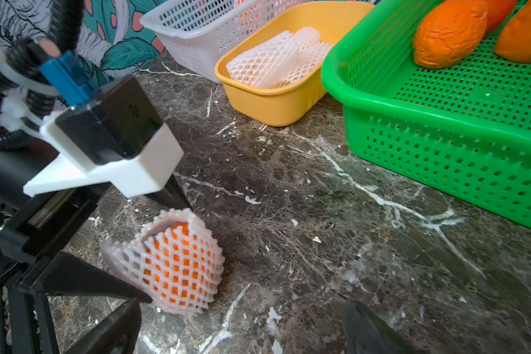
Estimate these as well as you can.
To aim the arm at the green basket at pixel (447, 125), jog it 0.134 m right and 0.063 m up.
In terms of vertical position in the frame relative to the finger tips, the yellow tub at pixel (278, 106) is further up.
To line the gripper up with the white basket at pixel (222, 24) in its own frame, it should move 0.031 m left and 0.161 m up.
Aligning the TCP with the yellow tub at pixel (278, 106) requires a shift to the right.
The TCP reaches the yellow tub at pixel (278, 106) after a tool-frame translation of 0.049 m right, 0.058 m up and 0.231 m forward.
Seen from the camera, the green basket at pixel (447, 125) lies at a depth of 0.135 m.
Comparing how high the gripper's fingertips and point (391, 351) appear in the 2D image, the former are higher.
